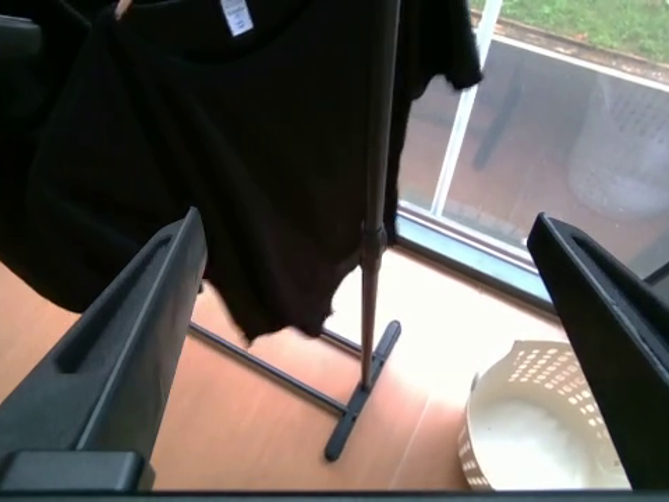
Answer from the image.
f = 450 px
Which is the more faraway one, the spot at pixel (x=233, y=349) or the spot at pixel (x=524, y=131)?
The spot at pixel (x=233, y=349).
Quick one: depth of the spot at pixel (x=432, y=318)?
132 centimetres.
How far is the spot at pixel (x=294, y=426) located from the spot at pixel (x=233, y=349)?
28 centimetres.
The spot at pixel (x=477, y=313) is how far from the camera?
133 centimetres.
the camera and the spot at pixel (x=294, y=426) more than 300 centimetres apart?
No.
